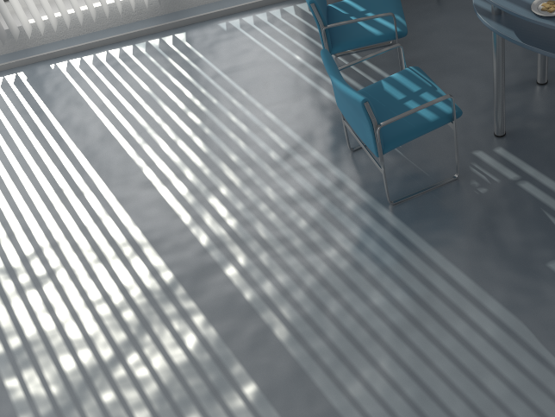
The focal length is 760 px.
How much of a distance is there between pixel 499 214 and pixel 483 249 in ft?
0.77

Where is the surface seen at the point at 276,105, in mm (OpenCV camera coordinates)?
(-8, -630, 4700)

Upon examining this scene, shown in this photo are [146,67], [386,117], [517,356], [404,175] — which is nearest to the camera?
[517,356]

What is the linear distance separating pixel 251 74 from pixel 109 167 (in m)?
1.11

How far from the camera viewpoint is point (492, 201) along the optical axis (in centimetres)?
378

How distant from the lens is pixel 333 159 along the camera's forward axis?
425 cm

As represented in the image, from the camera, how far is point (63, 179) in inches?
183

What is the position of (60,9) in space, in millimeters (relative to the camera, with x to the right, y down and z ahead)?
(-1558, -1425, 5524)

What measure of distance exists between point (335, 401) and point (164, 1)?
11.8 ft

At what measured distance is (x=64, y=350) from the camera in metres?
3.72

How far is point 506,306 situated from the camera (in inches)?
132

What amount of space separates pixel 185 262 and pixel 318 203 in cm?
76

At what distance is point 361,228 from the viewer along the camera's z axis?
12.6ft

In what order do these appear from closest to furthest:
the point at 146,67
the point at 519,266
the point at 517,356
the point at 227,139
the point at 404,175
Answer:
the point at 517,356 → the point at 519,266 → the point at 404,175 → the point at 227,139 → the point at 146,67

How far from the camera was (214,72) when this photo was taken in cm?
510

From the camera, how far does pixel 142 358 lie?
3.58 m

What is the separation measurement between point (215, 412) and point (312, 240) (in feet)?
3.33

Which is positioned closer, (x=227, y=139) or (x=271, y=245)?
(x=271, y=245)

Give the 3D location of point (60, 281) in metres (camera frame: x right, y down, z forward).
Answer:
(-1.15, 0.39, 4.05)

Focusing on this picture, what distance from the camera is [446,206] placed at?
3819 millimetres

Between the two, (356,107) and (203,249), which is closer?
(356,107)

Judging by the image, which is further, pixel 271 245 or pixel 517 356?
pixel 271 245

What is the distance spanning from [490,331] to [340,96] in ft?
4.34
